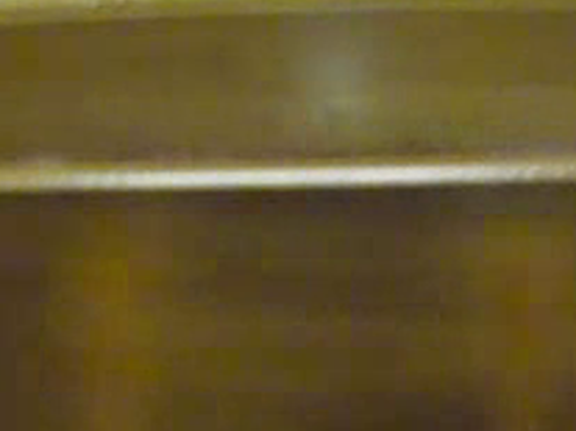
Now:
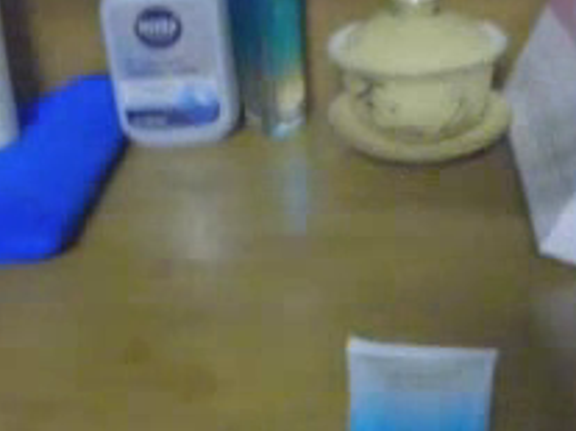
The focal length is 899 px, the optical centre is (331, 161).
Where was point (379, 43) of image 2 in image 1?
out of view
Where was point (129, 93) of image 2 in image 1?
out of view
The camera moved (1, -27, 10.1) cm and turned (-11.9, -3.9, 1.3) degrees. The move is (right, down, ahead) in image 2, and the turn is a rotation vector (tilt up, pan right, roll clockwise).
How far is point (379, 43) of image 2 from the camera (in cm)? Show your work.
In image 1: out of view, so can't triangulate
Depth by eye ≈ 40.0 cm
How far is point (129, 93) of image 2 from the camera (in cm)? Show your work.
In image 1: out of view, so can't triangulate
Depth by eye ≈ 43.6 cm
